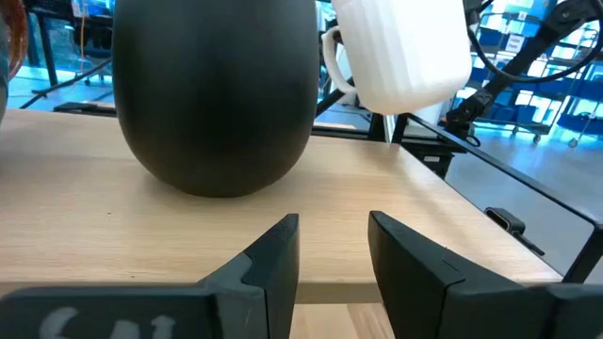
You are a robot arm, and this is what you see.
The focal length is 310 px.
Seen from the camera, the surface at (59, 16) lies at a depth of 294.2 cm.
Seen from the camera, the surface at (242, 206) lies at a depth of 17.0 cm.
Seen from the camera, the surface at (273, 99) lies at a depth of 14.0 cm.
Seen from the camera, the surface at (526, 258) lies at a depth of 16.2 cm.
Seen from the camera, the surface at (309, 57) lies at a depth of 14.8 cm.
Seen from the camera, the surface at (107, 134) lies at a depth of 23.7 cm.
